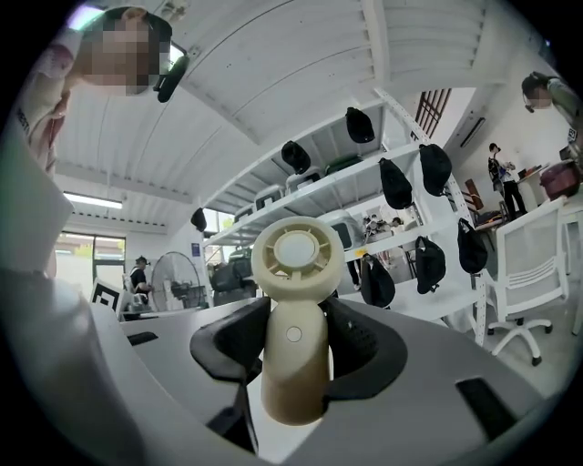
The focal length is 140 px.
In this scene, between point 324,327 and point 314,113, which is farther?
point 314,113

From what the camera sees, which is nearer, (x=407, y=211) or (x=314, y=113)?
(x=314, y=113)

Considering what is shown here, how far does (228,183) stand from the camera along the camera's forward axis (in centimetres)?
113.2

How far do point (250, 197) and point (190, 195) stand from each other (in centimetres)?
209.9

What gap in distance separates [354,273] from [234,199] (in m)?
2.302

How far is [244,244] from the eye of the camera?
159.2 centimetres

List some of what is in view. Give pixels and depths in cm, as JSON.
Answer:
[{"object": "cream hand-held fan", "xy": [296, 319], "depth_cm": 7.9}]

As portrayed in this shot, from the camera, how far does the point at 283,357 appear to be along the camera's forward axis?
0.066 meters

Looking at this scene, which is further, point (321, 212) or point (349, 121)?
point (321, 212)

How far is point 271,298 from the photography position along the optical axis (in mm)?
95

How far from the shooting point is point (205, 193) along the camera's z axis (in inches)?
96.36

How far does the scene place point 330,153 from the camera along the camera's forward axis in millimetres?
1100

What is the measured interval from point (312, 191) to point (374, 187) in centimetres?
58.7

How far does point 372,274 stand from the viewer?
543 mm

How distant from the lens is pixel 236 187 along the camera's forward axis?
1217mm

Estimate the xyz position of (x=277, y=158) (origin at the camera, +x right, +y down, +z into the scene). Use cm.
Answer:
(-15.9, -57.6, 99.9)

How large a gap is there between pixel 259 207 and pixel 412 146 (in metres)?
1.097

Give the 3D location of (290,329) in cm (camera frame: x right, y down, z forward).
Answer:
(-0.5, 6.1, 7.6)
